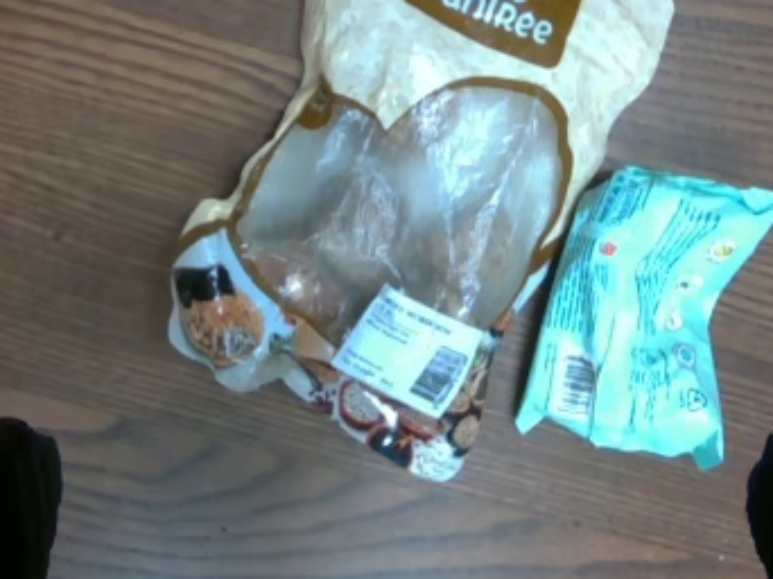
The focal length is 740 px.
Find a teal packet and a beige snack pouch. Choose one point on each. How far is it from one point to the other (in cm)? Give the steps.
Teal packet: at (670, 231), depth ~ 28.5 cm
Beige snack pouch: at (358, 272), depth ~ 27.4 cm
Difference in the image plane ~ 12.2 cm
Depth difference = 28.5 - 27.4 = 1.1 cm
Total distance = sqrt(difference in the image plane**2 + depth difference**2) = sqrt(12.2**2 + 1.1**2) = 12.2 cm
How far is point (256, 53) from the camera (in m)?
0.307
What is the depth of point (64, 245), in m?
0.299
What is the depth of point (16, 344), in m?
0.298
